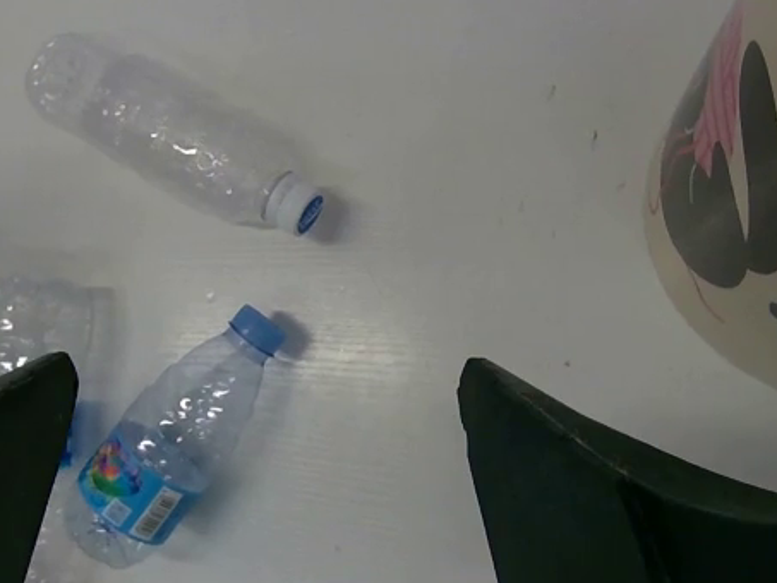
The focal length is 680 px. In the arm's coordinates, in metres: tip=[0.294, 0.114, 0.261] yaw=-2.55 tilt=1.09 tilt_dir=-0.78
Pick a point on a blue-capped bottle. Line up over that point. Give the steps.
Blue-capped bottle: pixel (155, 463)
Spot straight below the gripper: (439, 396)
Gap right in the picture ≈ -0.140 m
Gap up in the picture ≈ -0.036 m
Picture right, in the arm's axes = (cos(yaw), sin(yaw)) = (cos(-2.55), sin(-2.55)) = (-0.830, -0.558)
Picture up, in the arm's axes = (-sin(yaw), cos(yaw)) = (0.558, -0.830)
Move = gap right × picture right + gap up × picture up = -0.140 × (-0.830, -0.558) + (-0.036) × (0.558, -0.830) = (0.096, 0.108) m
Target = tip + move = (0.294, 0.114) + (0.096, 0.108) = (0.390, 0.222) m
Distance to move = √(0.096² + 0.108²) = 0.144 m
Lined up to begin with (within 0.02 m)? 0.144 ≥ 0.02, so no
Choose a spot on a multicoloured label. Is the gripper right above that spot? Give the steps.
Multicoloured label: pixel (124, 489)
Spot straight below the gripper: (439, 396)
Gap right in the picture ≈ -0.155 m
Gap up in the picture ≈ -0.050 m
Picture right, in the arm's axes = (cos(yaw), sin(yaw)) = (cos(-2.55), sin(-2.55)) = (-0.830, -0.558)
Picture up, in the arm's axes = (-sin(yaw), cos(yaw)) = (0.558, -0.830)
Move = gap right × picture right + gap up × picture up = -0.155 × (-0.830, -0.558) + (-0.050) × (0.558, -0.830) = (0.101, 0.128) m
Target = tip + move = (0.294, 0.114) + (0.101, 0.128) = (0.395, 0.242) m
Distance to move = √(0.101² + 0.128²) = 0.163 m
Lined up (within 0.02 m)? 0.163 ≥ 0.02, so no
